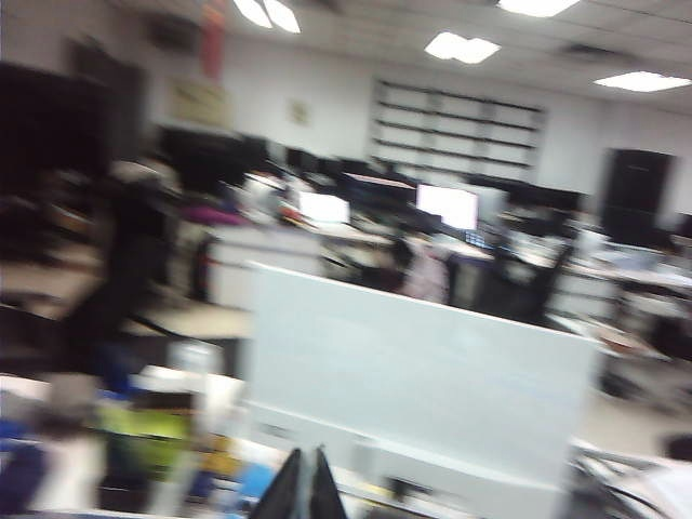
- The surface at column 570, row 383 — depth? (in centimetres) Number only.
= 72.6
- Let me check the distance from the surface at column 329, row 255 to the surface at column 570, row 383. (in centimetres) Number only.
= 320.8
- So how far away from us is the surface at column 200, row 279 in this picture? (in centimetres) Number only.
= 380.7
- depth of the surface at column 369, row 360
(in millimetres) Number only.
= 780
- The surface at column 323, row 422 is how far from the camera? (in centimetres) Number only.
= 81.8
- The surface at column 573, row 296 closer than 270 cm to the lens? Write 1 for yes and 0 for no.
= 0
